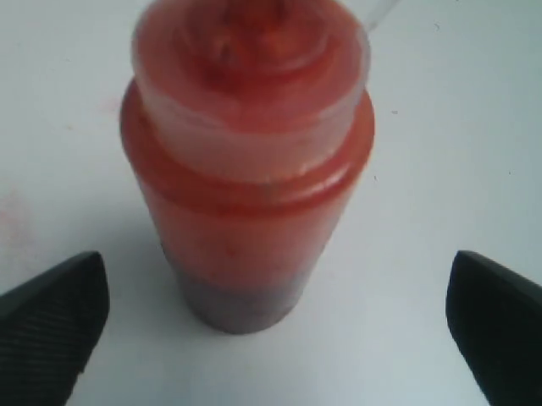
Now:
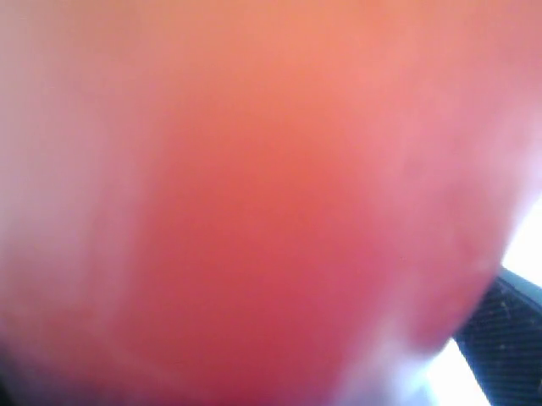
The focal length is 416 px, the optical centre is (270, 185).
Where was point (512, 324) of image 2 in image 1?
on the gripper
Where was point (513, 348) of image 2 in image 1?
on the gripper
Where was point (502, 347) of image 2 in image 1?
on the gripper
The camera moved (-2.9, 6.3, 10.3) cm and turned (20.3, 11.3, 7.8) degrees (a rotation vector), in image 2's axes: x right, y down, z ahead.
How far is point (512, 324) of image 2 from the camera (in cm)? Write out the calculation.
Same point in image 1: it moves with the camera, so can't triangulate
Depth ≈ 7.6 cm
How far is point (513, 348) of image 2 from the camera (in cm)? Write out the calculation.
Same point in image 1: it moves with the camera, so can't triangulate
Depth ≈ 7.2 cm
